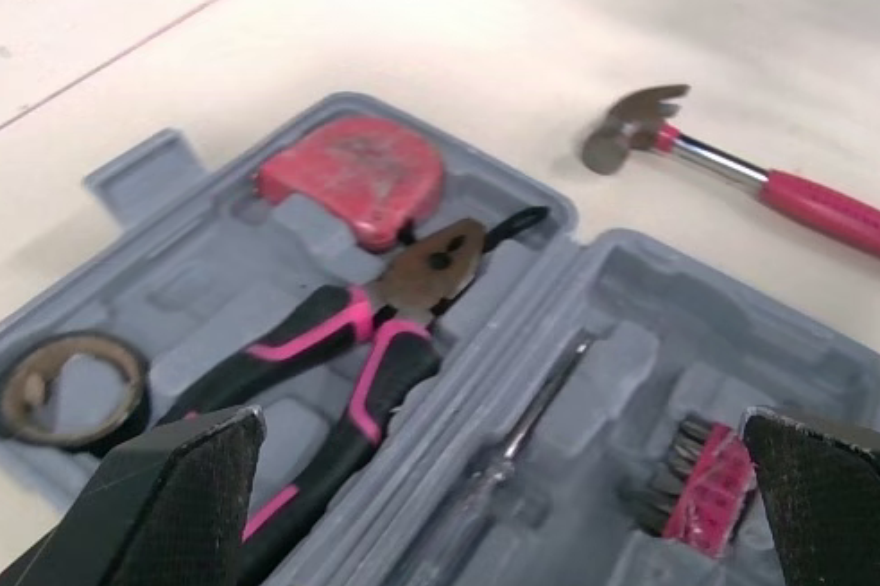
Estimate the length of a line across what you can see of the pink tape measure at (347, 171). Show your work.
Actual size ≈ 6.2 cm
Edges: (289, 146), (434, 208)
Apparent size = √((434 - 289)² + (208 - 146)²) = 158 px
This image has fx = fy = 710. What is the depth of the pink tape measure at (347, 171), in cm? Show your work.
Depth = focal length × actual size / apparent size = 710 × 6.2 / 158 = 27.9 cm
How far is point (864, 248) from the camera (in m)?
0.32
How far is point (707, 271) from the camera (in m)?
0.27
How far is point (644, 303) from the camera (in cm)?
27.0
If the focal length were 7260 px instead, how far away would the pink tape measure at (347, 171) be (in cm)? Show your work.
Depth = focal length × actual size / apparent size = 7260 × 6.2 / 158 = 284.9 cm
